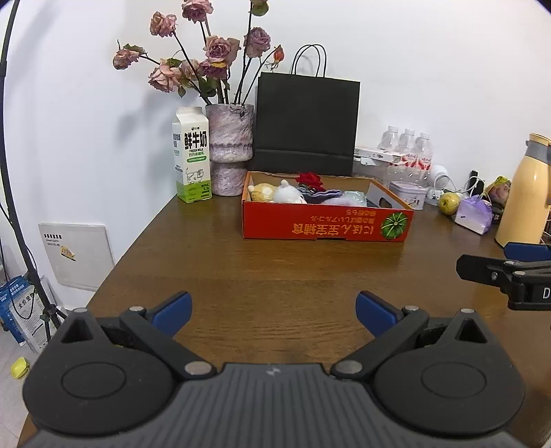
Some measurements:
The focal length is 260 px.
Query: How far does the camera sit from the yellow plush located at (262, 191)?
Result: Roughly 19.7 in.
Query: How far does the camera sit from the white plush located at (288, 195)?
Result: Roughly 17.1 in.
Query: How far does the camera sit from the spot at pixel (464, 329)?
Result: Roughly 2.9 in.
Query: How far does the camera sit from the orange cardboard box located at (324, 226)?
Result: Roughly 17.9 in.
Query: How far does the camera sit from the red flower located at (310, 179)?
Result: Roughly 18.8 in.
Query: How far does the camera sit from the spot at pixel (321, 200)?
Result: Roughly 19.2 in.
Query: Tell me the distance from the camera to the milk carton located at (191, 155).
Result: Roughly 22.6 in.
